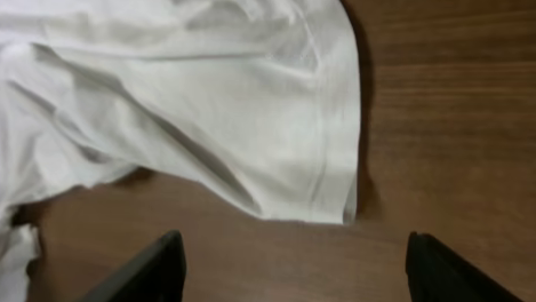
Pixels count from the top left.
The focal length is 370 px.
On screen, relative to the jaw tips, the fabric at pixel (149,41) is higher.
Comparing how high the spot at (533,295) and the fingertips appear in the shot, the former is lower.
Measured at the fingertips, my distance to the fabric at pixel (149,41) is 9.8 inches.
